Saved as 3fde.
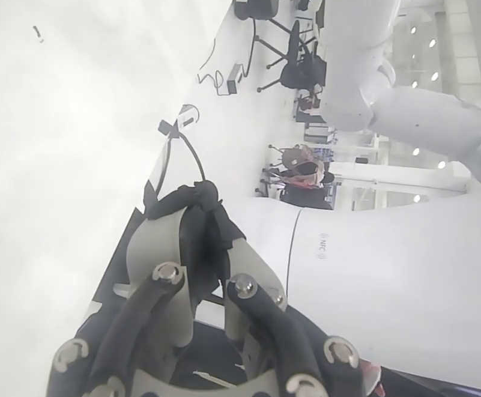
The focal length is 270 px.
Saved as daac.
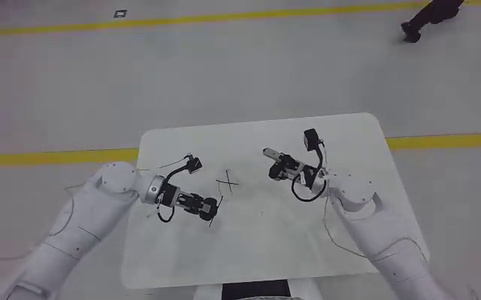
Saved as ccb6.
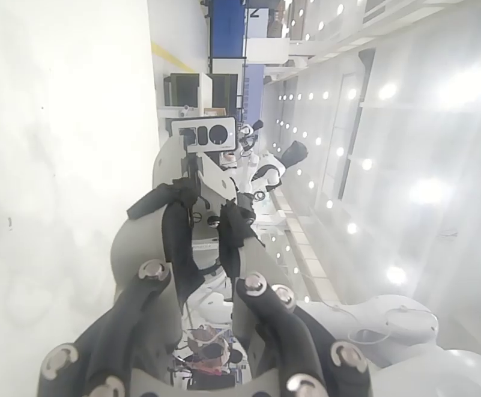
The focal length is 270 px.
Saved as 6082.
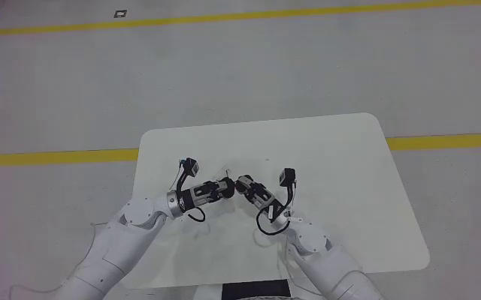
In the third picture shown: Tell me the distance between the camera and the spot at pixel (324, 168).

679.0 centimeters.

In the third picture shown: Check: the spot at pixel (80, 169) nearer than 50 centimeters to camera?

yep

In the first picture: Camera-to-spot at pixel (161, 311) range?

Somewhere near 7.9 centimeters.

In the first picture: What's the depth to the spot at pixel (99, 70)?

I'd say 28.6 centimeters.

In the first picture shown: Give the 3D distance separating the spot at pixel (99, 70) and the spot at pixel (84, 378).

It comes to 31.1 centimeters.

